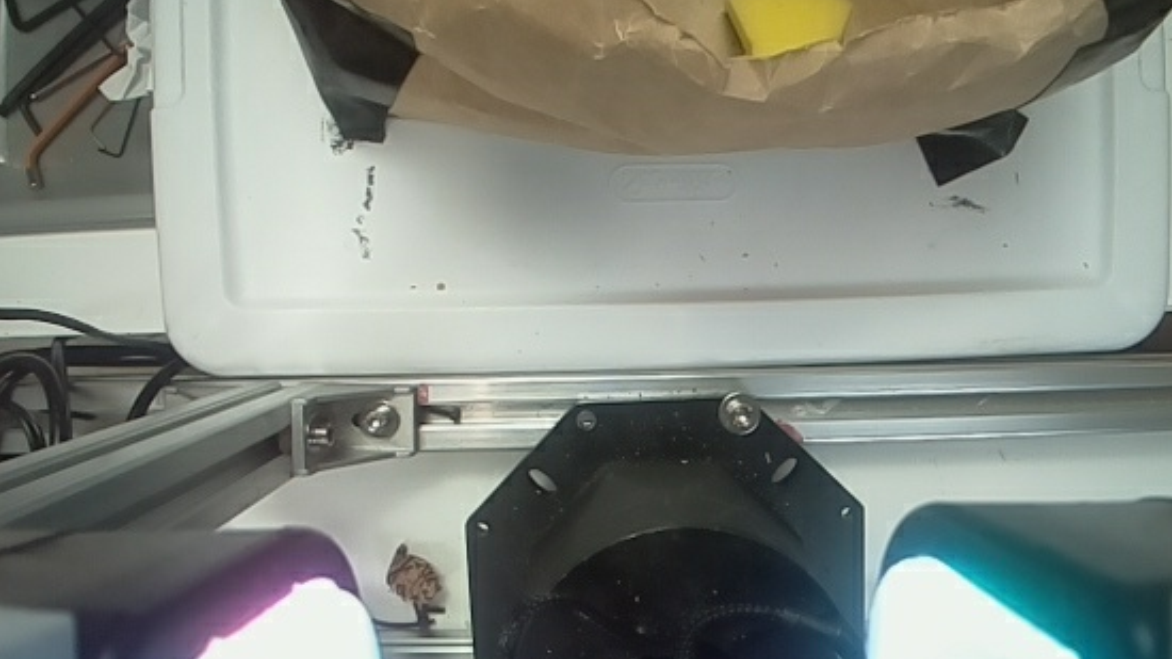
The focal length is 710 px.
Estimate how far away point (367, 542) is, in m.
0.314
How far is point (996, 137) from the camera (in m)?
0.271
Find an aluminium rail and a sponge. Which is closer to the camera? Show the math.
Aluminium rail: pixel (951, 408), depth ≈ 28.6 cm
Sponge: pixel (785, 13), depth ≈ 24.8 cm
Compare the depths: 24.8 < 28.6
Answer: sponge
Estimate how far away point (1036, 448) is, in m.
0.289
